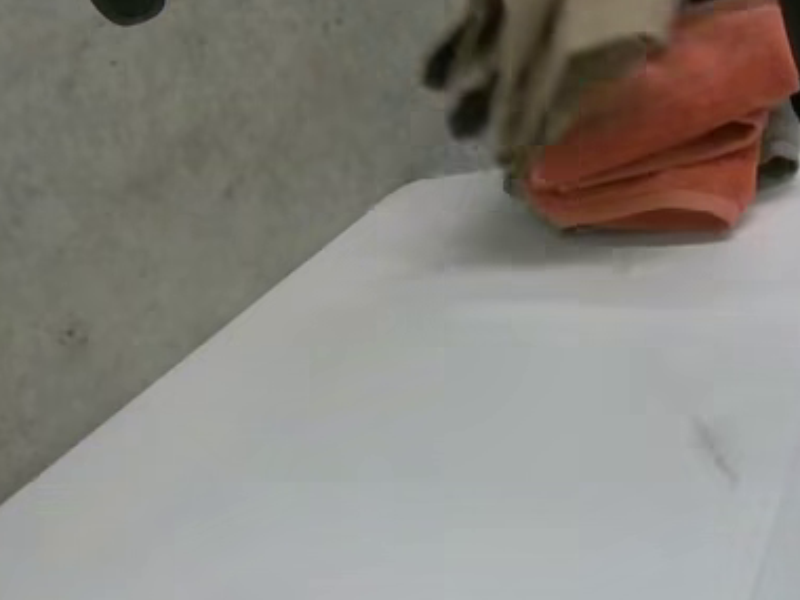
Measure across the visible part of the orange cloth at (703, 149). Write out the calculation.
True size ≈ 12.2 cm
Opposite edges: (630, 76), (753, 198)
Size in pixels = √((753 - 630)² + (198 - 76)²) = 173 px
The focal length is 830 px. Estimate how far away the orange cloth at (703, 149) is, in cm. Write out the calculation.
Depth = focal length × true size / size in pixels = 830 × 12.2 / 173 = 58.5 cm
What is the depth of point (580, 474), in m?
0.409
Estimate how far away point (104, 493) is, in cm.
56.7
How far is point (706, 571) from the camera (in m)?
0.332
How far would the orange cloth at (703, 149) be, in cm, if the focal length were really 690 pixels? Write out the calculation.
Depth = focal length × true size / size in pixels = 690 × 12.2 / 173 = 48.7 cm
